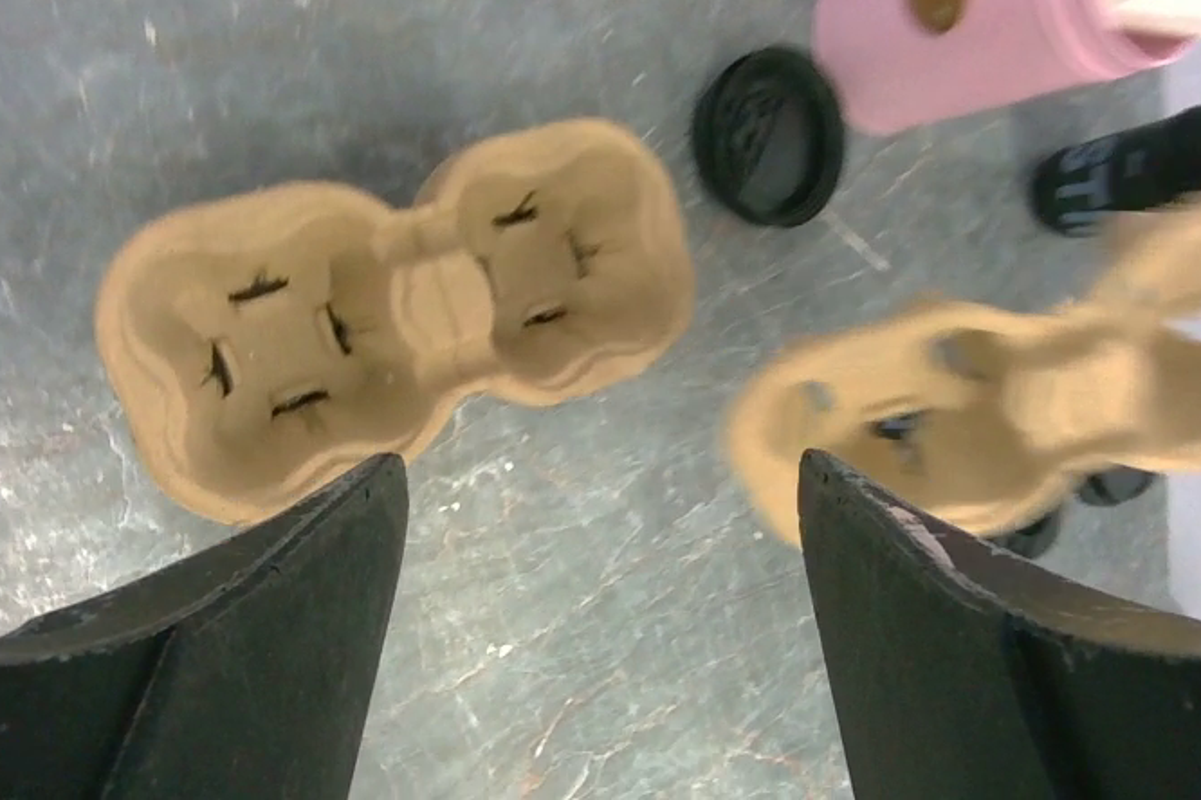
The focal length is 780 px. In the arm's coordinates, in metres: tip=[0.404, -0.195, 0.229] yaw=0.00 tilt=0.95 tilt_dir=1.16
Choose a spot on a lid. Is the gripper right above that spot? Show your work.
Lid: pixel (769, 134)
Spot straight below the gripper: (407, 409)
Offset right in the picture ≈ 0.210 m
Offset up in the picture ≈ 0.134 m
Picture right, in the arm's axes = (cos(yaw), sin(yaw)) = (cos(0.00), sin(0.00)) = (1.000, 0.000)
Picture up, in the arm's axes = (-sin(yaw), cos(yaw)) = (0.000, 1.000)
Move = offset right × picture right + offset up × picture up = 0.210 × (1.000, 0.000) + 0.134 × (0.000, 1.000) = (0.210, 0.134) m
Goal = tip + move = (0.404, -0.195) + (0.210, 0.134) = (0.614, -0.061) m
Distance to move = √(0.210² + 0.134²) = 0.249 m
Lined up (within 0.02 m)? 0.249 ≥ 0.02, so no
